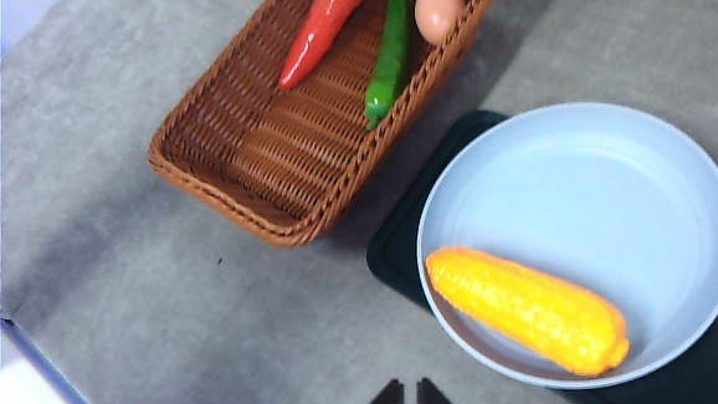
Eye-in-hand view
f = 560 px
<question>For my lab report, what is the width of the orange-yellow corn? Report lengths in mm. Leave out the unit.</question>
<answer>45</answer>
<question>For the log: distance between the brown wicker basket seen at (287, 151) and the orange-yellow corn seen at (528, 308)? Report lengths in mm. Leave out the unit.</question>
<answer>264</answer>
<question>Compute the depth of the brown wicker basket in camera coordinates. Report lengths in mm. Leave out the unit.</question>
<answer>485</answer>
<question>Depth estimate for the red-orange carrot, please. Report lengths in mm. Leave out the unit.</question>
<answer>489</answer>
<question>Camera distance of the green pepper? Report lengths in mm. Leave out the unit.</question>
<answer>461</answer>
